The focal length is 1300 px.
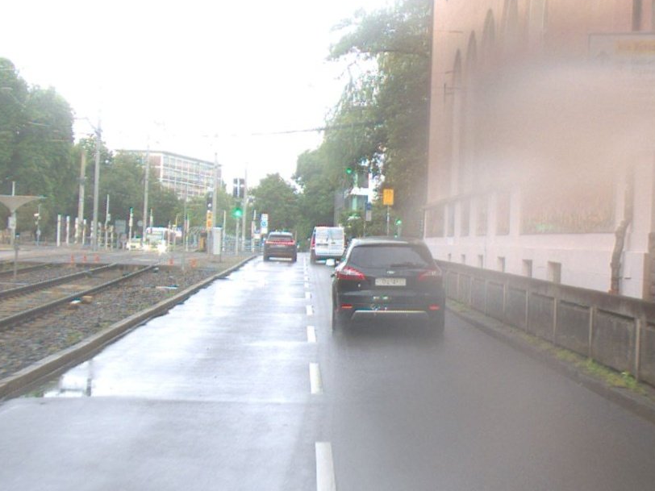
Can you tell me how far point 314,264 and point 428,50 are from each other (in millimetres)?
11918

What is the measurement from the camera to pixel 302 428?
33.7 feet

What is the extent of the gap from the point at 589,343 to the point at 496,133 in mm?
22742

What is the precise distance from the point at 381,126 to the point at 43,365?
59264mm

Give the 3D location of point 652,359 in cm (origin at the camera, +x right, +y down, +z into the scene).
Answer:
(319, 106, 1260)

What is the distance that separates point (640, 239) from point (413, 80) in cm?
4229

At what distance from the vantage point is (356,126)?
2968 inches

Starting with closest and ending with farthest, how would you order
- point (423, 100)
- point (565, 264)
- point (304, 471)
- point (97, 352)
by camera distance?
point (304, 471) < point (97, 352) < point (565, 264) < point (423, 100)

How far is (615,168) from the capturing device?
22.6 meters

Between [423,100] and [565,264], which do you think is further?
[423,100]

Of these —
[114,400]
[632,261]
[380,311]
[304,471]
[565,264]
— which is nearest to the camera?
[304,471]

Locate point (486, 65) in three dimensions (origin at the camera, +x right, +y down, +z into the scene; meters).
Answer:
(5.06, -5.49, 41.36)

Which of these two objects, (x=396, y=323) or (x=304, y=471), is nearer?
(x=304, y=471)

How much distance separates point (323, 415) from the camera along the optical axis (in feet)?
36.9

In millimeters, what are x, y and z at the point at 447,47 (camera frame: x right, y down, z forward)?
(4838, -7609, 52146)

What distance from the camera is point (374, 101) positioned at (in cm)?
7798

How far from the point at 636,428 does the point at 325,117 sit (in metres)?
68.3

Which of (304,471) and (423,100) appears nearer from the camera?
(304,471)

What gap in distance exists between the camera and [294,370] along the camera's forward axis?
14904 mm

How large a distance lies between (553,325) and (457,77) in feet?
107

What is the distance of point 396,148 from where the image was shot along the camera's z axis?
218 feet

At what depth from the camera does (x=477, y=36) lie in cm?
4302

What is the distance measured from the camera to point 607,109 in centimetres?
1880
